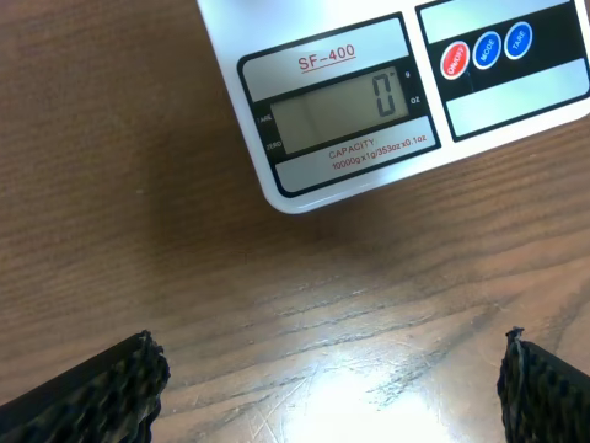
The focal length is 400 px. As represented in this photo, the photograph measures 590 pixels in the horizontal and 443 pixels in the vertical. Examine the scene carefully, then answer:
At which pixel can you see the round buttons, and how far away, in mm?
(488, 52), 154 mm

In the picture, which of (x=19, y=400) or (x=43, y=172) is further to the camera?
(x=43, y=172)

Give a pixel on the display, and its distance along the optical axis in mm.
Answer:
[339,117], 154 mm

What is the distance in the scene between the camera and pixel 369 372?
167 mm

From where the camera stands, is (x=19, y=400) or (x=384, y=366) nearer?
(x=19, y=400)

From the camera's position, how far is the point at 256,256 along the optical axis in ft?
0.556

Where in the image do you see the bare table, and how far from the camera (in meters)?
(346, 295), 0.169 meters

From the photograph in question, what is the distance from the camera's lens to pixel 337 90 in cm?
15.3

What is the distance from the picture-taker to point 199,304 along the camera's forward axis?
169 mm

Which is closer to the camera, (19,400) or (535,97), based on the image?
(19,400)

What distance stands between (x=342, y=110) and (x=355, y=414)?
0.126 metres

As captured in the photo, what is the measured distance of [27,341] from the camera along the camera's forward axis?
0.169 m

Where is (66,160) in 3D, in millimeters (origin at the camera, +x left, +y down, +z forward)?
(92, -25, 171)

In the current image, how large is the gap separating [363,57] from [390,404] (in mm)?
143

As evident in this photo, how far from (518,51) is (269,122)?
106 millimetres

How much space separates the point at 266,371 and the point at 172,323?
4.3 cm

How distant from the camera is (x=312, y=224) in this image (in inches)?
6.69

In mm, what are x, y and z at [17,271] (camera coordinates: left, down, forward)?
(110, 20, 170)

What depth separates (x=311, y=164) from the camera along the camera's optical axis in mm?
156

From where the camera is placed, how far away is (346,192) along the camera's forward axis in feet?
0.515
